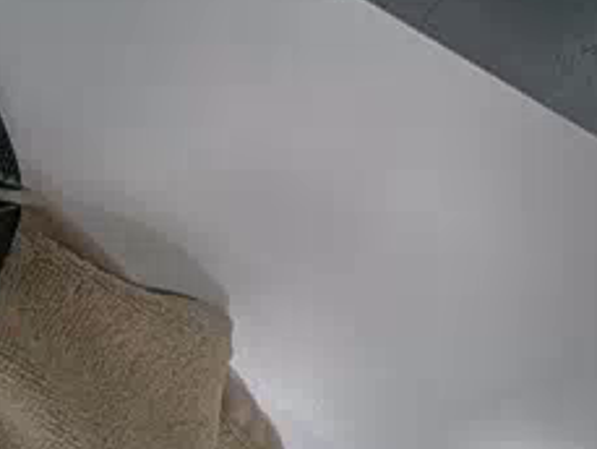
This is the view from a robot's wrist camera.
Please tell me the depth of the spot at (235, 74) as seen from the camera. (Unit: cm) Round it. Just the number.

19

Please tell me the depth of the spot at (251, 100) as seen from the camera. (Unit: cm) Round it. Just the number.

20

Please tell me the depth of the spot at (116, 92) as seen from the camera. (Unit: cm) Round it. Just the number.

18

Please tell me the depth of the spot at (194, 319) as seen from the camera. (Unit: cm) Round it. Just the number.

23

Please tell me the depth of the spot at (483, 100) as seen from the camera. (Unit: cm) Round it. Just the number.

22

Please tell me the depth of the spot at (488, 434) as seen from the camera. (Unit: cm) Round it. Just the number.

33

